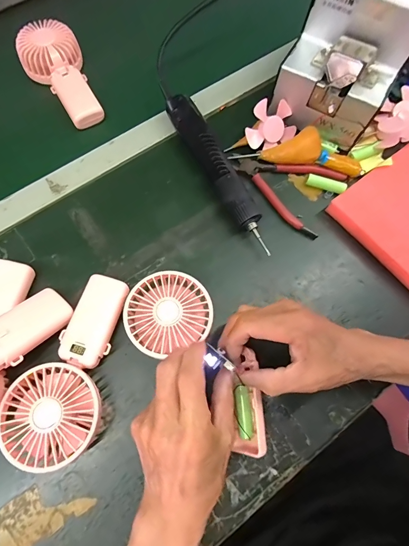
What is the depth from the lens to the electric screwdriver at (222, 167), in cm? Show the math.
Edges: (173, 96), (270, 255)
Physical span across the view ≈ 23.6 cm
Span in the image = √((270 - 173)² + (255 - 96)²) = 186 px
Focal length ≈ 320 px
Distance from the camera = focal length · physical span / span in the image = 320 · 23.6 / 186 = 40.6 cm
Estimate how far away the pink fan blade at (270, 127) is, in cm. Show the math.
Edges: (244, 129), (296, 129)
Physical span across the view ≈ 6.8 cm
Span in the image = 296 - 244 = 52 px
Distance from the camera = focal length · physical span / span in the image = 320 · 6.8 / 52 = 41.8 cm
